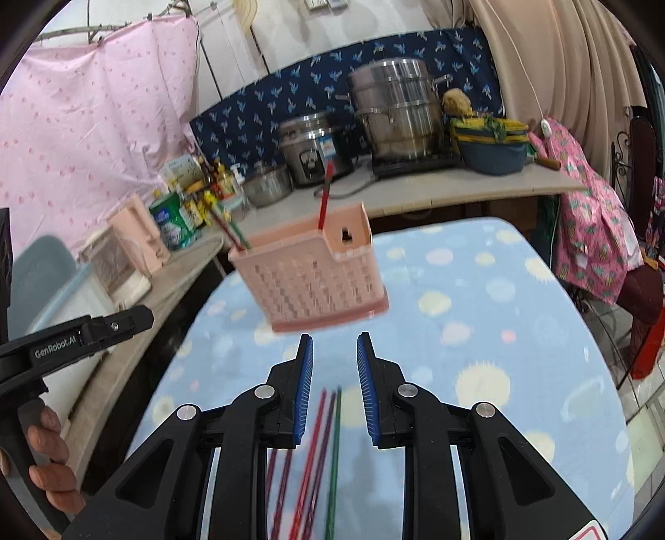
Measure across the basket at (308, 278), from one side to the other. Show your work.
Physical size ≈ 15.7 cm
Opposite edges: (293, 221), (321, 327)
Apparent size = √((321 - 293)² + (327 - 221)²) = 110 px
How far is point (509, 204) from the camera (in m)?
0.607
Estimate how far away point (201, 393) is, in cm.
33.2
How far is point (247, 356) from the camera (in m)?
0.372
